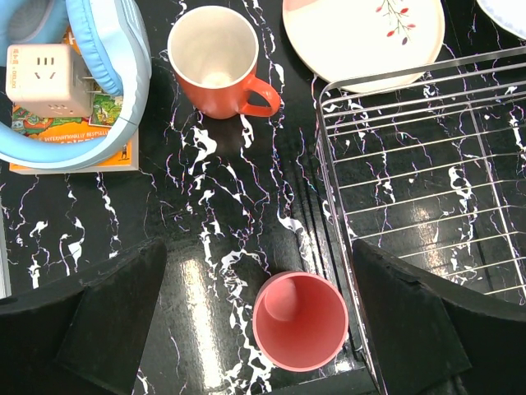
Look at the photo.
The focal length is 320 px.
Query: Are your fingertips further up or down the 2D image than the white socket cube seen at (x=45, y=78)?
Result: down
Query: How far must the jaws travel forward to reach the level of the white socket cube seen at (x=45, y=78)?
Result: around 19.8 centimetres
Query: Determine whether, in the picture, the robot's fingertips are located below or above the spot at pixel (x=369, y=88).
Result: below
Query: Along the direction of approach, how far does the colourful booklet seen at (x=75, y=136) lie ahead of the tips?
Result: around 19.6 centimetres
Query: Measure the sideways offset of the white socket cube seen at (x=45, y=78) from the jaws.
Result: 20.5 centimetres left
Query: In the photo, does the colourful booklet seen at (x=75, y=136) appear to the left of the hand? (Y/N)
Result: Y
